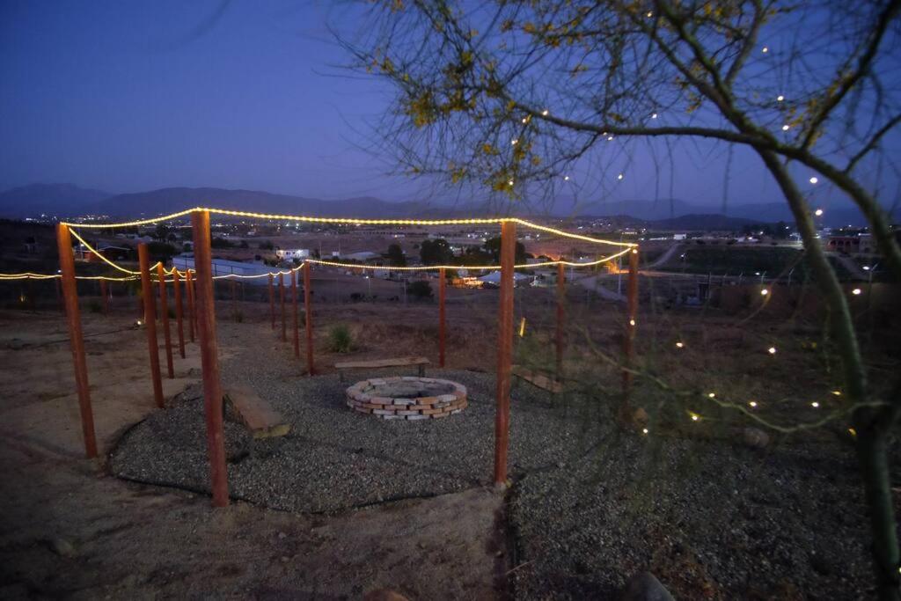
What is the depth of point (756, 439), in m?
4.723
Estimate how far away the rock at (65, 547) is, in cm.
327.9
